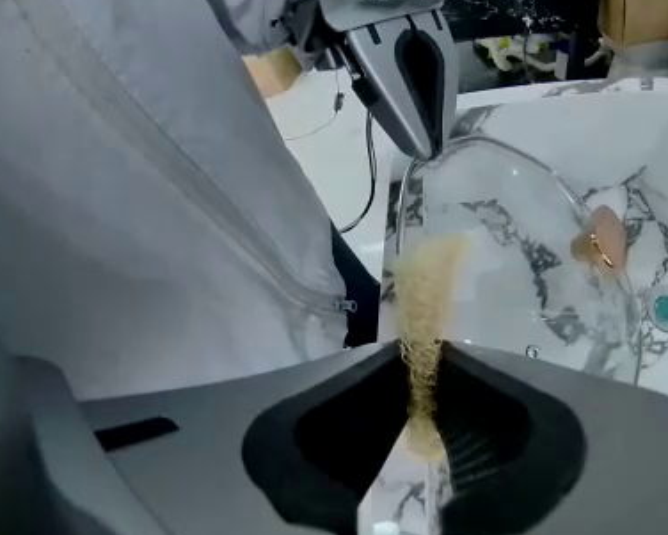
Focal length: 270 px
What's the z-distance of the point at (407, 192) from the camera in mm?
Answer: 201
Please report the distance between the lens and the point at (379, 34). Use mm.
Answer: 124
Find the distance between the point at (379, 34) and the point at (407, 192). Use mm.
Answer: 118
Need to know if the point at (516, 34) is further from the camera than the point at (331, 15).
Answer: yes
What's the z-distance of the point at (493, 295) from the camera in mm?
Answer: 282
